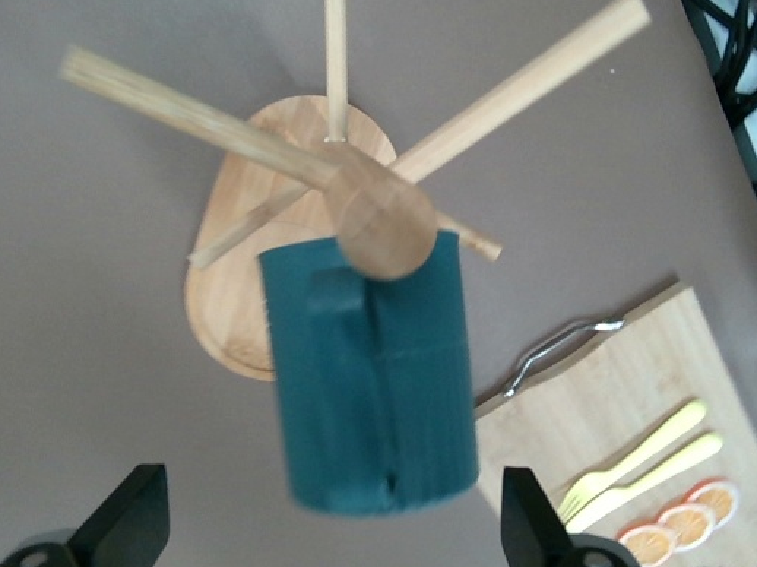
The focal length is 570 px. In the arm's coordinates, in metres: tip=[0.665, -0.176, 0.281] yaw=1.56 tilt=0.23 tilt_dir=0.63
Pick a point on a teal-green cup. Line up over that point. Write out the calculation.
Teal-green cup: at (373, 387)
Spot straight below the gripper: (330, 472)
Error right in the image ≈ 0.015 m
Error up in the image ≈ 0.028 m
Image right, in the arm's axes = (cos(yaw), sin(yaw)) = (cos(1.56), sin(1.56)) = (0.011, 1.000)
Image up, in the arm's axes = (-sin(yaw), cos(yaw)) = (-1.000, 0.011)
Move = error right × image right + error up × image up = 0.015 × (0.011, 1.000) + 0.028 × (-1.000, 0.011) = (-0.028, 0.015) m
New position = tip + move = (0.665, -0.176) + (-0.028, 0.015) = (0.637, -0.161) m
Distance to move = √((-0.028)² + 0.015²) = 0.032 m
Lined up already (within 0.02 m)? 0.032 ≥ 0.02, so no
